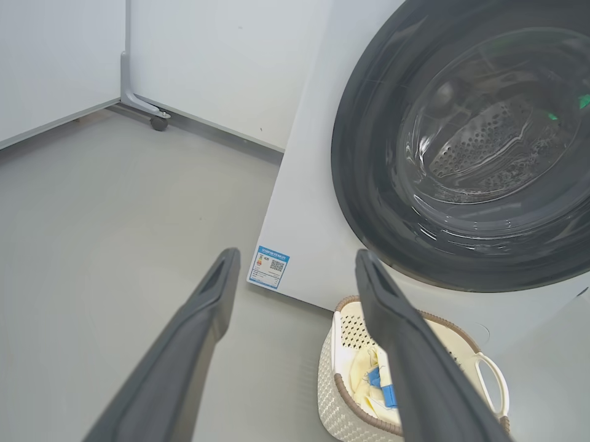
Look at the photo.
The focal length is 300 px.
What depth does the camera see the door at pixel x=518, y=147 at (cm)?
45.0 centimetres
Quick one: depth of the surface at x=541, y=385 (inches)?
27.7 inches
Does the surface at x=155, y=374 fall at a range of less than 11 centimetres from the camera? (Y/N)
Y
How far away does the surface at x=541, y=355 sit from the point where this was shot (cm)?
78.7 centimetres
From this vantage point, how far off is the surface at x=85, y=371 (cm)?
45.7 centimetres
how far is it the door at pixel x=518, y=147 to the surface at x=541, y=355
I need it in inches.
25.8 inches
